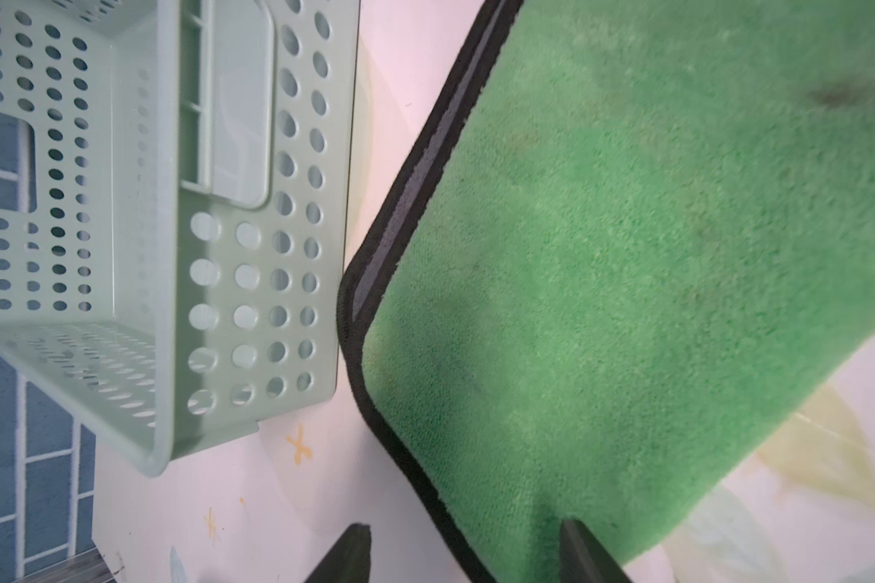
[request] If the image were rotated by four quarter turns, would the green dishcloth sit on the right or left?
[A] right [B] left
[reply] [A] right
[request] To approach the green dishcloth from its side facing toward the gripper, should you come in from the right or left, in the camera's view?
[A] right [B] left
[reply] [B] left
